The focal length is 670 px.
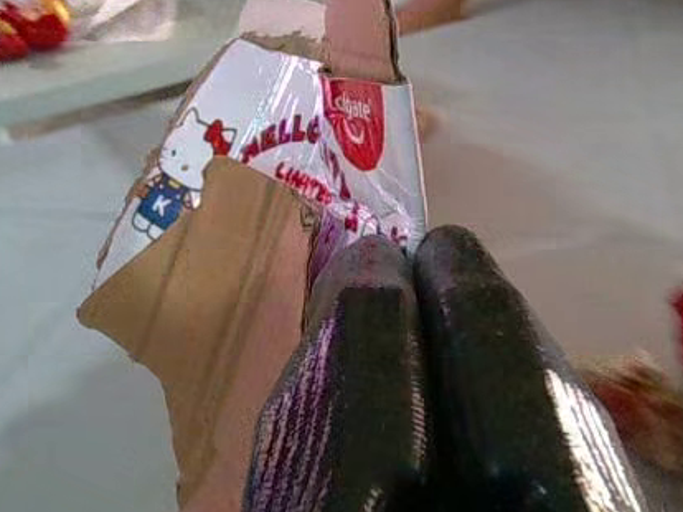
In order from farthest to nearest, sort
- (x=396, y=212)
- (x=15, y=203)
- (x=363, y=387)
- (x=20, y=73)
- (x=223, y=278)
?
(x=20, y=73) → (x=15, y=203) → (x=223, y=278) → (x=396, y=212) → (x=363, y=387)

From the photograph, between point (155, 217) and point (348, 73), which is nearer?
point (348, 73)

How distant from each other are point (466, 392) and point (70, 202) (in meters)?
0.261

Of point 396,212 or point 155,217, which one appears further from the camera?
point 155,217

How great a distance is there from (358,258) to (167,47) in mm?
1037

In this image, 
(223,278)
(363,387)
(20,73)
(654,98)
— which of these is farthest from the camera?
(20,73)

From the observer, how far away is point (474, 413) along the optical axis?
62 mm

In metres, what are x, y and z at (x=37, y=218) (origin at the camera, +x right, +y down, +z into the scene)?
(-0.128, -0.016, 0.280)

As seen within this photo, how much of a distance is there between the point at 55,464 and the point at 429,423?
0.548ft

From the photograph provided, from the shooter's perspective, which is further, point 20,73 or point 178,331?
point 20,73

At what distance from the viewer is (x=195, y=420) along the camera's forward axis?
0.148 metres

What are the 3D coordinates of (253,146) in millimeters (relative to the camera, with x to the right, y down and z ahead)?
(-22, -27, 161)

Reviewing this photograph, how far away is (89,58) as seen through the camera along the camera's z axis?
1.008 meters

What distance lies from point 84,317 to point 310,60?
85 mm

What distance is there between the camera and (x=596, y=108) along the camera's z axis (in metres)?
0.365

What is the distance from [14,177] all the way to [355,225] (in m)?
0.230

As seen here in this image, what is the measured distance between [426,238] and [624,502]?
5.5 cm

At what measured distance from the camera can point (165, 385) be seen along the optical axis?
155 mm

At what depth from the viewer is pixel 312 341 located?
6.9cm

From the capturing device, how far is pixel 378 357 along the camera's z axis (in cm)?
6.5

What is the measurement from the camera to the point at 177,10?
1147mm

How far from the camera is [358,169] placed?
0.131m

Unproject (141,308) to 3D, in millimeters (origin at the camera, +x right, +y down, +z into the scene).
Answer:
(-48, 12, 162)
